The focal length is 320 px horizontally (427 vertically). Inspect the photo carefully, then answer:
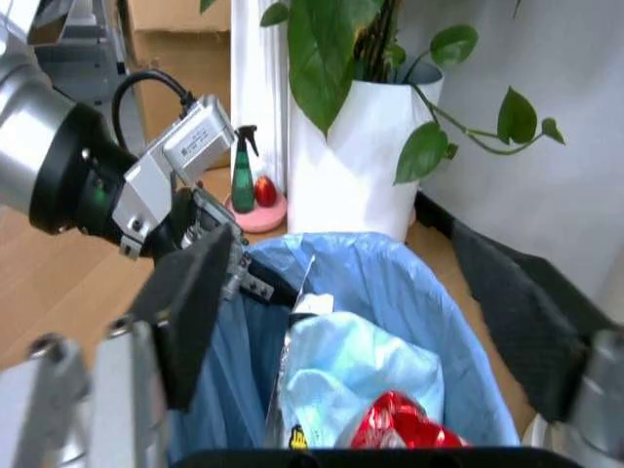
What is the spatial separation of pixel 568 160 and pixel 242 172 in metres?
0.88

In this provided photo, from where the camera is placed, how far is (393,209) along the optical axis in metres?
0.76

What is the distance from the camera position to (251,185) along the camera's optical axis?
1045 mm

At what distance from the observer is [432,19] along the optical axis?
98.2cm

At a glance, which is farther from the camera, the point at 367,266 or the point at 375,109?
the point at 375,109

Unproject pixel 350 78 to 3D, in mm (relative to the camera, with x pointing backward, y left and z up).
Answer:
(-502, -66, 190)

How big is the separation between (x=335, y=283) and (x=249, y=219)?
0.79 m

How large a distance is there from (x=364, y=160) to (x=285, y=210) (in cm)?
43.1

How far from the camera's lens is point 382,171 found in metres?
0.69

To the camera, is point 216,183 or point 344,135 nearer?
point 344,135

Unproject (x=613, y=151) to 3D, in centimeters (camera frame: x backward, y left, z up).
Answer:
(-67.4, -65.9, 13.9)

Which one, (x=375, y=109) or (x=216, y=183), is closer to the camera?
(x=375, y=109)

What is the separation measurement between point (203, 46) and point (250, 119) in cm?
24.9

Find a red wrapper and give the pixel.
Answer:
[400, 424]

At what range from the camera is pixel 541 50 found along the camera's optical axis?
2.493 feet

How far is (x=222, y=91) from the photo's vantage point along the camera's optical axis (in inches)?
45.28

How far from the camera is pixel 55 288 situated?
2.623 feet

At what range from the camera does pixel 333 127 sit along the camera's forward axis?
2.174 feet
